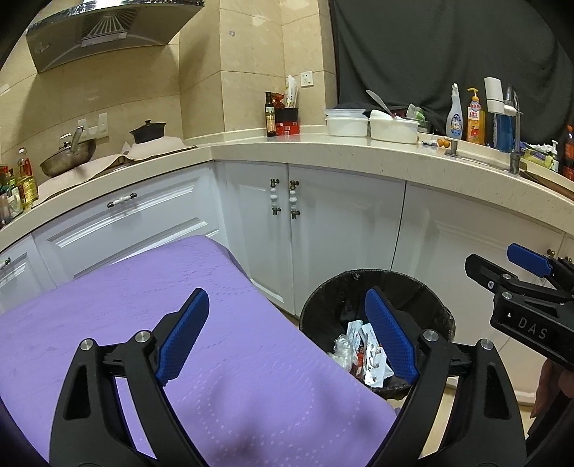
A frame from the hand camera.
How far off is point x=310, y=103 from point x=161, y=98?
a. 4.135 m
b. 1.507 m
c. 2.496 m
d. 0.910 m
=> d
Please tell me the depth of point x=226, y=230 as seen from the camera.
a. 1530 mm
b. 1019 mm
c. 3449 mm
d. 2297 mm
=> b
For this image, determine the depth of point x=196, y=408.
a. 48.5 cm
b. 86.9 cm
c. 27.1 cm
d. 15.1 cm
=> d
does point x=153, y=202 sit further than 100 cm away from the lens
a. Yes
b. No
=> b
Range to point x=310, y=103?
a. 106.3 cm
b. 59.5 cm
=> a
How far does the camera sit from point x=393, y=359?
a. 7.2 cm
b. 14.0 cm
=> a
